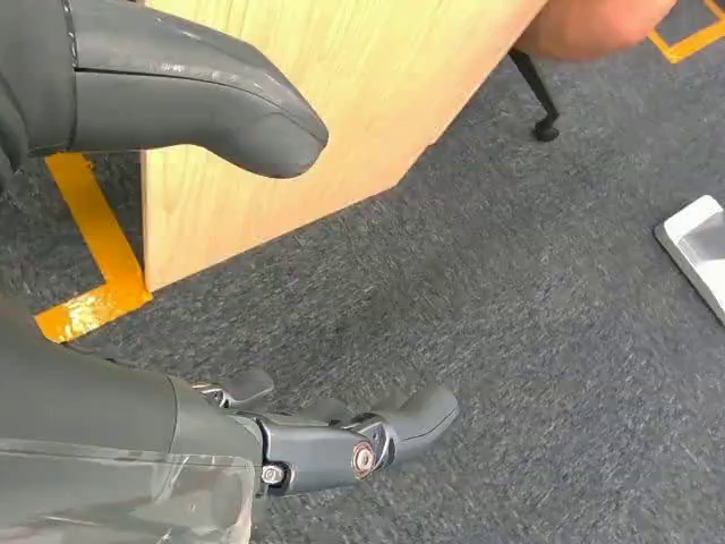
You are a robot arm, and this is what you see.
How far is point (537, 151) from where the picture was taken in cm? Format: JSON
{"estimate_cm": 134}
Work out whether point (71, 231) or point (700, 421) is the more distant one. Format: JSON
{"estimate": "point (700, 421)"}
the camera and point (536, 167) less than 60 centimeters apart? Format: JSON
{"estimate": false}
Work out how far point (438, 243) is from the camera's viewpoint. Use cm. Format: JSON
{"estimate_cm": 109}
Give me the depth of point (475, 200). Use cm. Format: JSON
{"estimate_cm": 118}
